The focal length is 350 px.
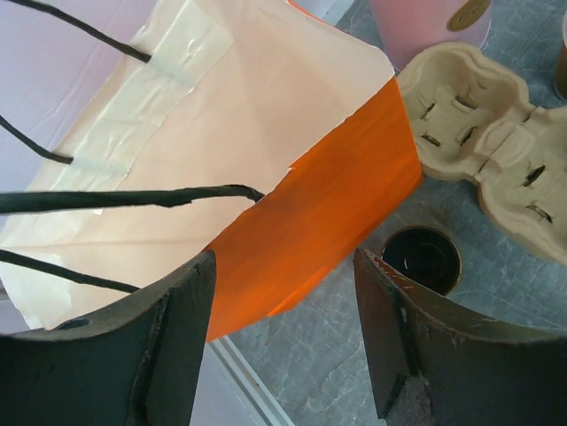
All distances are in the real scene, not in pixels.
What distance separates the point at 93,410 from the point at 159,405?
0.028 m

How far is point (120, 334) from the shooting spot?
6.6cm

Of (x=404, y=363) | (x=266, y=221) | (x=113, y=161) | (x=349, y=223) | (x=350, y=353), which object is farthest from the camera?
(x=350, y=353)

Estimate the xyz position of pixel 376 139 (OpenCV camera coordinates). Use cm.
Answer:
(4.0, -3.4, 15.8)

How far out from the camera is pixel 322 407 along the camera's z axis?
383 millimetres

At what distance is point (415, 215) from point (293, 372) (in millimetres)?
225

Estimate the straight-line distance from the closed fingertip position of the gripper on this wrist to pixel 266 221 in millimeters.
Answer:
19

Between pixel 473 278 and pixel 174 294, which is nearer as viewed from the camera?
pixel 174 294

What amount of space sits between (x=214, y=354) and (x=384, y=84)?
431mm

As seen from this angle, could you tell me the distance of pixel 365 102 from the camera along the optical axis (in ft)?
0.388

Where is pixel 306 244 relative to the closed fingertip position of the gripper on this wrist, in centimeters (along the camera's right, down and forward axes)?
(1.4, 0.1, 8.2)

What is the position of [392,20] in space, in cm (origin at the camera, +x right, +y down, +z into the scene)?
(8.9, -16.5, 29.5)

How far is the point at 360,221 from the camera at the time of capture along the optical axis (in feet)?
0.917

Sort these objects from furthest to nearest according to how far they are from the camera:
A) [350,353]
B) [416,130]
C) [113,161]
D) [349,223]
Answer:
[350,353]
[416,130]
[349,223]
[113,161]

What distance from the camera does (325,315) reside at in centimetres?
39.1

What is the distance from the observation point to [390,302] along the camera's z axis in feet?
0.325

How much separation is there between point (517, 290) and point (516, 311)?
0.063ft

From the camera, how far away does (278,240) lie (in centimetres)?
18.9

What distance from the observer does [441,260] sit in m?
0.285

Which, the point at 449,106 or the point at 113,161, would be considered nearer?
the point at 113,161

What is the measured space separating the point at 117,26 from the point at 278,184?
26.6cm

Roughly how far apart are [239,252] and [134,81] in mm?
110

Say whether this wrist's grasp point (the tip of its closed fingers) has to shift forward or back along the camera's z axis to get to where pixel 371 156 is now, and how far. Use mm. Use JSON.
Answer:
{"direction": "forward", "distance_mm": 24}

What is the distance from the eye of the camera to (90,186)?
0.728 ft

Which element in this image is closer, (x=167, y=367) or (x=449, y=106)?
(x=167, y=367)

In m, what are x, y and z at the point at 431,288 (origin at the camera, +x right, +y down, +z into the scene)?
(0.118, 0.062, 0.286)

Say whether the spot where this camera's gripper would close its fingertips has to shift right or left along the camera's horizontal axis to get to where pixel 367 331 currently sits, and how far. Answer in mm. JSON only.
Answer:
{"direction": "right", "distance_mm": 31}
